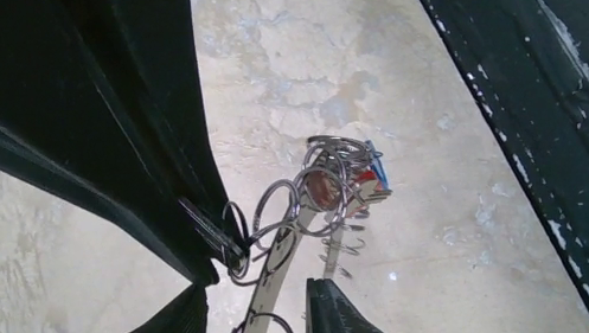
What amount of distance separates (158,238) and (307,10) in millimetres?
320

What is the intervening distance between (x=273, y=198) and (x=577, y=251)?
0.198m

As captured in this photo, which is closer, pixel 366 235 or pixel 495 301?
pixel 495 301

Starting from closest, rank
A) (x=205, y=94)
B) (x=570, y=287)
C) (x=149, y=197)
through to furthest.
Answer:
(x=149, y=197), (x=570, y=287), (x=205, y=94)

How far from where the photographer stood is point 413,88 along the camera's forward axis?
0.358 metres

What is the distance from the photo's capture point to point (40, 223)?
418mm

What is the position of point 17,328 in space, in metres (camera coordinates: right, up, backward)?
(-0.225, -0.132, -0.399)

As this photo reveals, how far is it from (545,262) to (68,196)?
28.2 cm

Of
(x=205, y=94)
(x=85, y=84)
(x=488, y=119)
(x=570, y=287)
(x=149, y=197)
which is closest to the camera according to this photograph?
(x=85, y=84)

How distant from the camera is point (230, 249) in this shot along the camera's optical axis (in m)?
0.124

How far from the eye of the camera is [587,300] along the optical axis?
0.293 m

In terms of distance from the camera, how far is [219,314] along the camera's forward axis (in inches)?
13.97

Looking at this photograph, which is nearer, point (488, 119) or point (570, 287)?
point (570, 287)

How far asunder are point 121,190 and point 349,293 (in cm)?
26.2

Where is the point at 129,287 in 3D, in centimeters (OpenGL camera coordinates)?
(-12.6, -9.2, -38.0)

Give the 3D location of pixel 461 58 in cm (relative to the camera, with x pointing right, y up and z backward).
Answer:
(11.3, 7.2, -35.2)

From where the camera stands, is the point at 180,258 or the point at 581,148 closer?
the point at 180,258

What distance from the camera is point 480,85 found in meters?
0.344

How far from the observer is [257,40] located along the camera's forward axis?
1.321 ft

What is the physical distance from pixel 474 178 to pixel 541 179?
1.55 inches

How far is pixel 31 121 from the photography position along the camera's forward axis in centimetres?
7.5

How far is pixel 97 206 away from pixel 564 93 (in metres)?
0.302

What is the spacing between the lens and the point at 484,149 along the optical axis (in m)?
0.334
